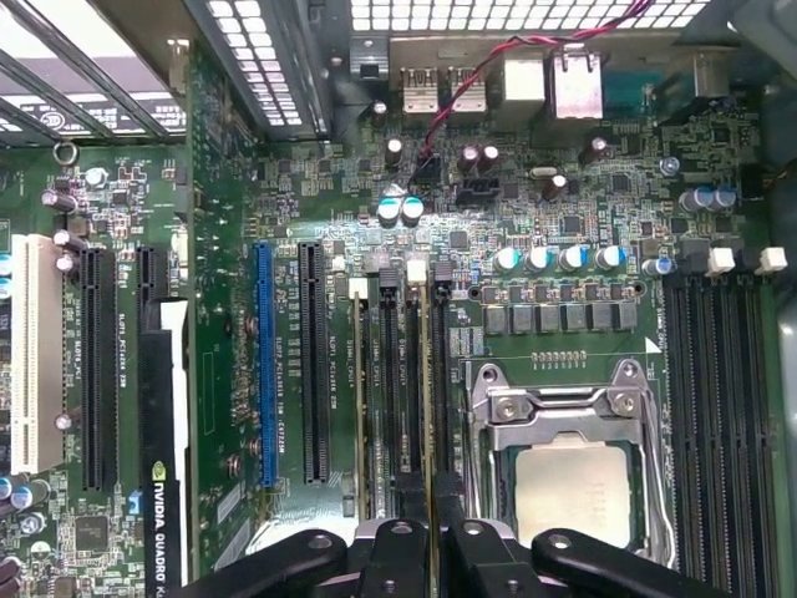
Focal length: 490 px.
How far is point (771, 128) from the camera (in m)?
0.198
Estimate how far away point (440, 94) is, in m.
0.185
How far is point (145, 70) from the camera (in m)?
0.152
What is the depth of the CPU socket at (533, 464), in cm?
19.1
